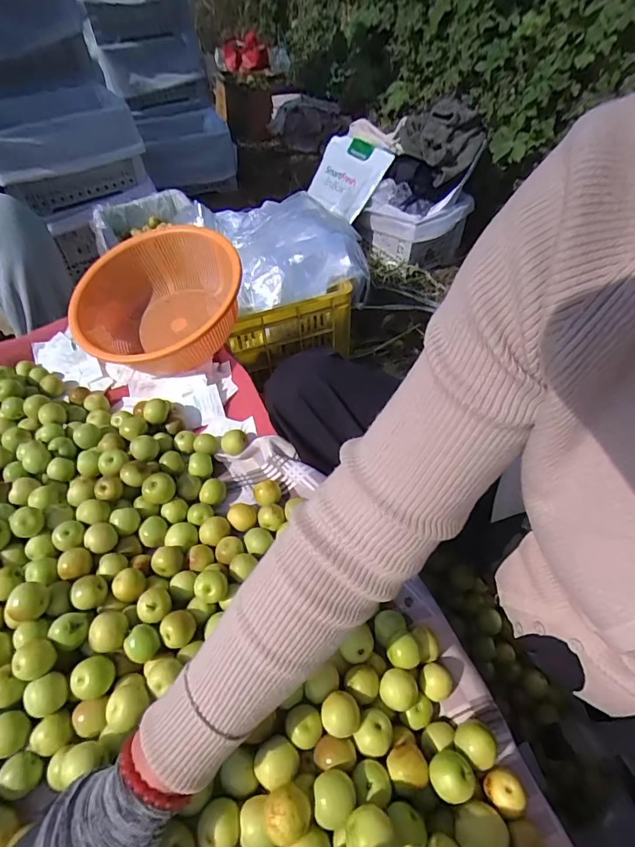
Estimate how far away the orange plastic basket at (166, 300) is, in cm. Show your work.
Opposite edges: (69, 304), (238, 304)
Physical size ≈ 26.8 cm
Size in the image = 238 - 69 = 169 px
Focal length ≈ 440 px
Depth = focal length · physical size / size in the image = 440 · 26.8 / 169 = 69.8 cm
